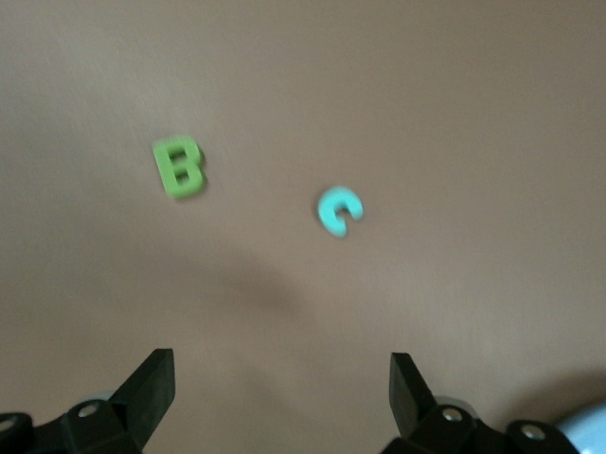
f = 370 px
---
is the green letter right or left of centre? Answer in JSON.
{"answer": "left"}
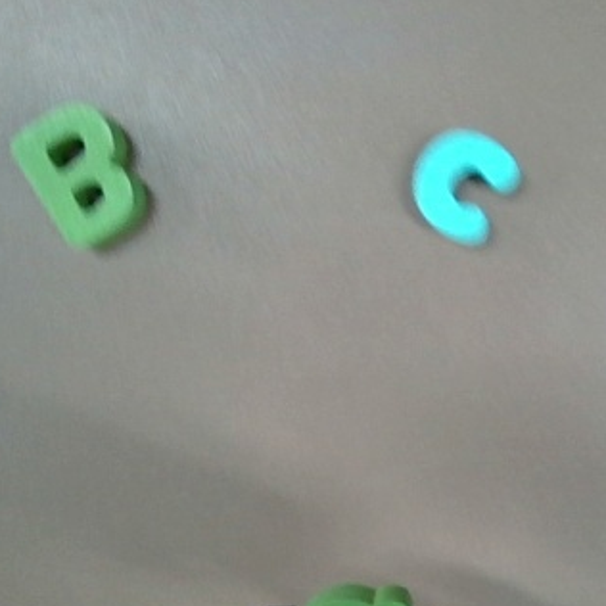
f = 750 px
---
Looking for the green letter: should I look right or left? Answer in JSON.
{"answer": "left"}
